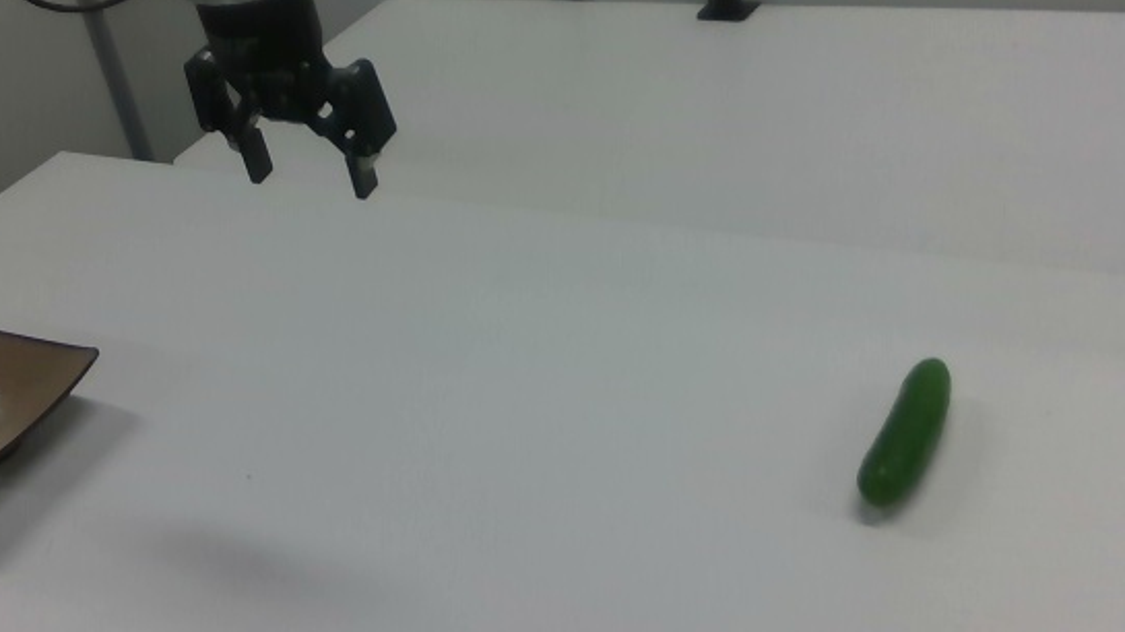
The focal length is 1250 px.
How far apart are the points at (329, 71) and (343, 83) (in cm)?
2.3
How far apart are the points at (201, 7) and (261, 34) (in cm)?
4.7
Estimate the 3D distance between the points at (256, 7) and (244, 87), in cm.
8.4
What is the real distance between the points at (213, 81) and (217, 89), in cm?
1.5
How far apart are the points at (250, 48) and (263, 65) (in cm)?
1.4
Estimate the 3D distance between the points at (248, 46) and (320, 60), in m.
0.054
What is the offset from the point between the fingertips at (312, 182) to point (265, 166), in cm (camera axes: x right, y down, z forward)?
-3.7, -1.3, 1.8
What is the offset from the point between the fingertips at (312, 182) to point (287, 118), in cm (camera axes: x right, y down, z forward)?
-1.1, -4.1, -5.0
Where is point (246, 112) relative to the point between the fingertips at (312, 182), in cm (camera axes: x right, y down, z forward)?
-4.0, -4.6, -4.5
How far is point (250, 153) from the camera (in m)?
0.915
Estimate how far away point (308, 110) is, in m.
0.844
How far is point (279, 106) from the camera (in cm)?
86.0
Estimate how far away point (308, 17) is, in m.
0.816
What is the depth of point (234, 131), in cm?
89.6
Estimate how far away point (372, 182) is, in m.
0.880
